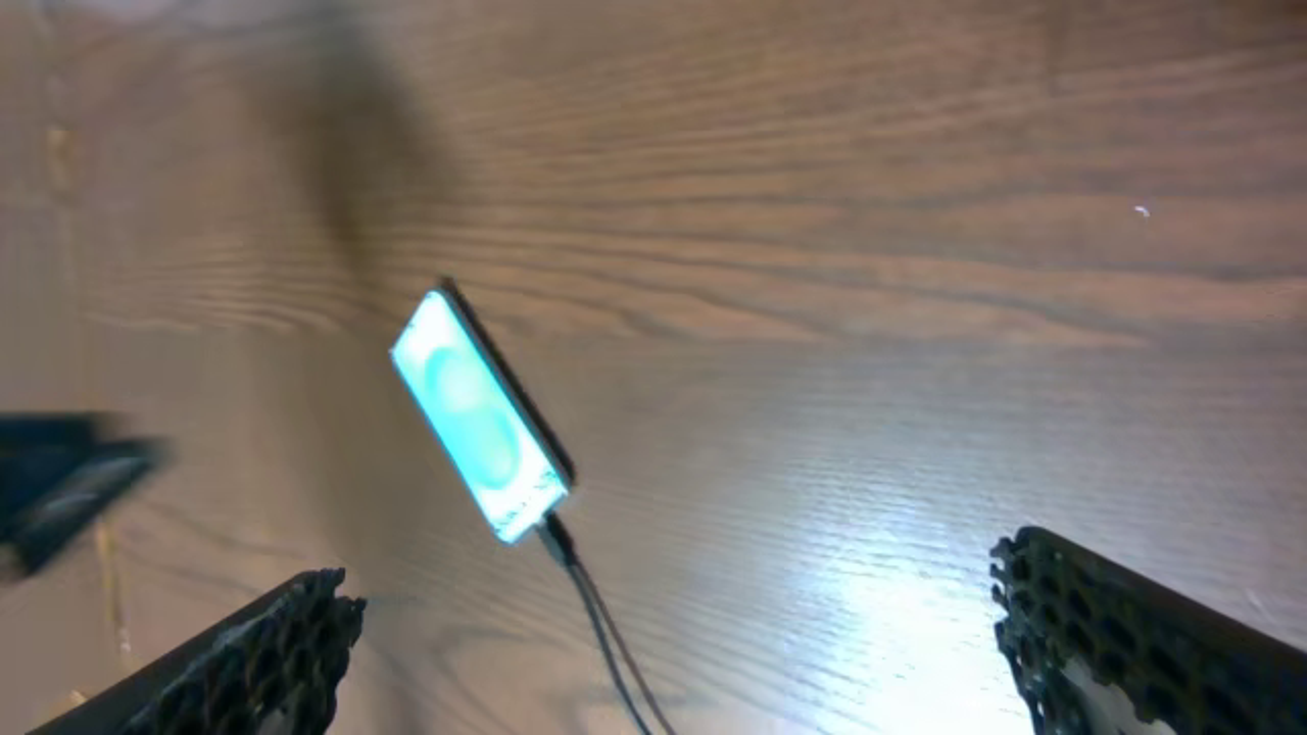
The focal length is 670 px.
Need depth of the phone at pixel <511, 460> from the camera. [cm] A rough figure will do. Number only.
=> 37
